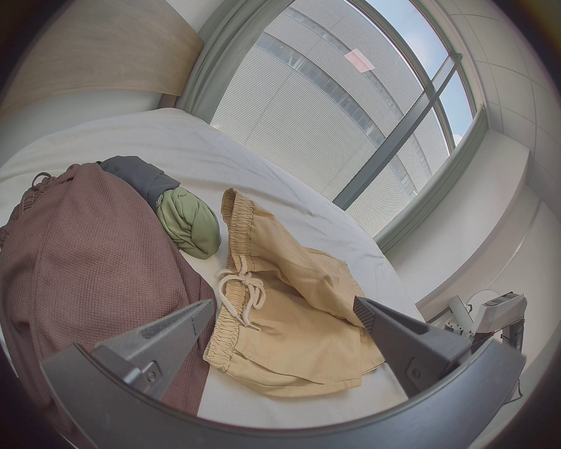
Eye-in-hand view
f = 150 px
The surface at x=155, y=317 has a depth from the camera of 98 millimeters.
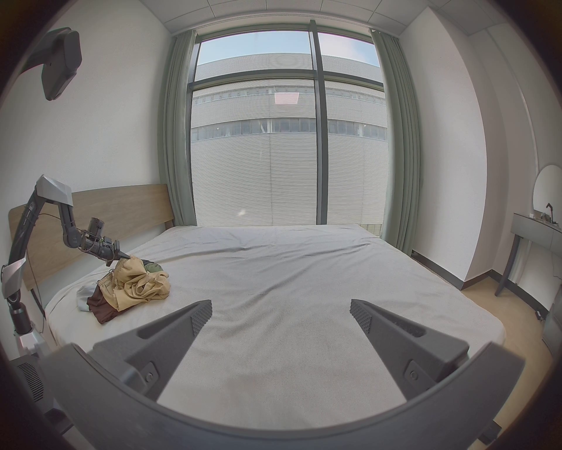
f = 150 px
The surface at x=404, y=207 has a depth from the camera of 1305 millimeters.
